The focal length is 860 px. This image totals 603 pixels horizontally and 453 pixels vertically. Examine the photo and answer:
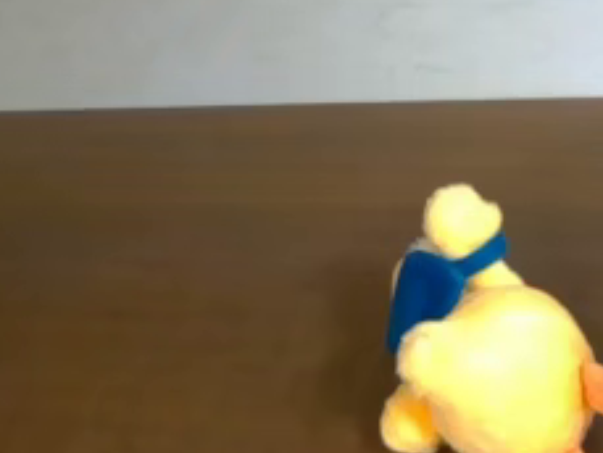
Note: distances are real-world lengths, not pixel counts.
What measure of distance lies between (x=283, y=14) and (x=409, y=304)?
13.00 inches

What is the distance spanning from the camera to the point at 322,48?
2.053ft

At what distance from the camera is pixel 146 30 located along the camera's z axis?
0.640 metres

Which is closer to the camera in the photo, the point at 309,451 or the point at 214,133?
the point at 309,451

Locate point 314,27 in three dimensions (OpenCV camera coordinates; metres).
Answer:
(0.009, -0.144, 0.618)

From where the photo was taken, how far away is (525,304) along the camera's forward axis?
30.9cm

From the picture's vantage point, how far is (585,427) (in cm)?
31.3

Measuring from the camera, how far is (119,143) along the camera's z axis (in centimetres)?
61.7

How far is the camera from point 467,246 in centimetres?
34.0

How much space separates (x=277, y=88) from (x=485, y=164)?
0.605 feet

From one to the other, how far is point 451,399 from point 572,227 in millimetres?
201

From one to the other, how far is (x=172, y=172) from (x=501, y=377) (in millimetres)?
328

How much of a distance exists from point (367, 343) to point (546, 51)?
30.1cm

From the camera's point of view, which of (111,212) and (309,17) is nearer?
(111,212)

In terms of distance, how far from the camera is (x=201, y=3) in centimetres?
62.2

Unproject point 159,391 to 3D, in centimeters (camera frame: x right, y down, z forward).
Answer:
(-6.4, 7.4, 38.3)

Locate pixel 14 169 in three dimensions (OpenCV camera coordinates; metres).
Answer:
(-0.205, -0.040, 0.599)

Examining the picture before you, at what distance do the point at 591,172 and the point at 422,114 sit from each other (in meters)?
0.137

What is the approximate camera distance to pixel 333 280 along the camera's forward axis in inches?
17.52

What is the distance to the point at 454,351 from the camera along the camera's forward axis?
0.972ft

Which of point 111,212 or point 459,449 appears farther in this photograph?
point 111,212

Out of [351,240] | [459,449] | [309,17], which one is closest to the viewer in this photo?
[459,449]

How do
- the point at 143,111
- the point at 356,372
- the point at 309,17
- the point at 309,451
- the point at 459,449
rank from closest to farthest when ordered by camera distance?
the point at 459,449 < the point at 309,451 < the point at 356,372 < the point at 309,17 < the point at 143,111
